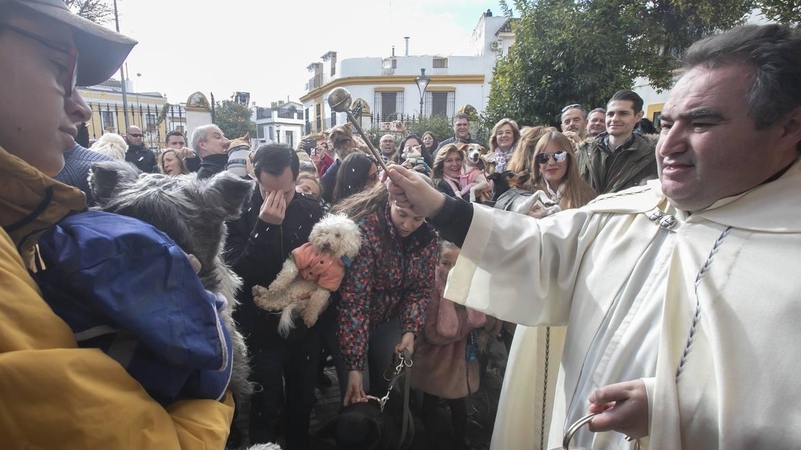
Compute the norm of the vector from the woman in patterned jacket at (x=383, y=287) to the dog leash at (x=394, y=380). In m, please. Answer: 0.33 m
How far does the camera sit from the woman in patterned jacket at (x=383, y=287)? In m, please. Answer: 1.91 m
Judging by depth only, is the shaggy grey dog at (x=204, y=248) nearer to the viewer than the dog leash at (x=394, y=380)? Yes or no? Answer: yes
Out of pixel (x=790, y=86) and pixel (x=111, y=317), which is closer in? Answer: pixel (x=111, y=317)
